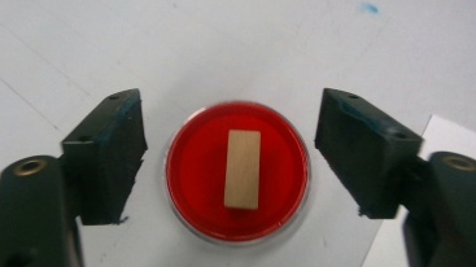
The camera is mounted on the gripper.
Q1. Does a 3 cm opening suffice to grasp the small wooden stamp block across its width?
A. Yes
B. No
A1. A

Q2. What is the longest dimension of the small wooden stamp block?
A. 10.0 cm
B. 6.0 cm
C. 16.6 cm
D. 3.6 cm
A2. D

